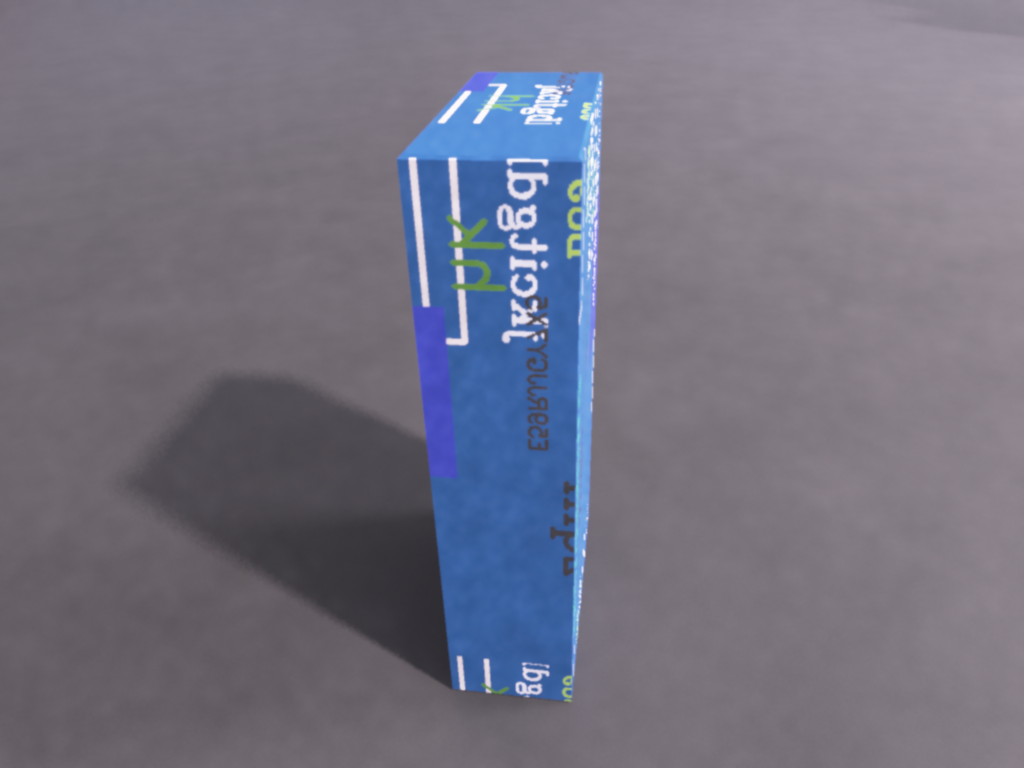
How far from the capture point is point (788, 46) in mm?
1278

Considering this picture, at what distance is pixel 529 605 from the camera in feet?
0.759

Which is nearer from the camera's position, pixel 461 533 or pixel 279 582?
pixel 461 533

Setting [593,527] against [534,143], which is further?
[593,527]

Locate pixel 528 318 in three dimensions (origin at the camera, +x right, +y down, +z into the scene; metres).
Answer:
(0.004, -0.015, 0.181)

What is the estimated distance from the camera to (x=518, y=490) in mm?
208

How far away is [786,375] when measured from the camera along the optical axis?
41.8 cm

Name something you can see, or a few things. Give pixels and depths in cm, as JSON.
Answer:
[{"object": "box", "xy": [508, 365], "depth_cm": 18.8}]

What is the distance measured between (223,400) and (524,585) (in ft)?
0.812

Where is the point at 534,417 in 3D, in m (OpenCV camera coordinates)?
(0.006, 0.008, 0.195)

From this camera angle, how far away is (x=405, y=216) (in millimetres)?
171

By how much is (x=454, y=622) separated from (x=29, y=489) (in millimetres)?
232

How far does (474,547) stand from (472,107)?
0.391 ft

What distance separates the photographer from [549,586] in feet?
0.741

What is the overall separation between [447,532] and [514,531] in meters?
0.019

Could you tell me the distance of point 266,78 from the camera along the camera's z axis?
1168 mm

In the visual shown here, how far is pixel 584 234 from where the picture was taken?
18.2cm

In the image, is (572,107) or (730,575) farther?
(730,575)
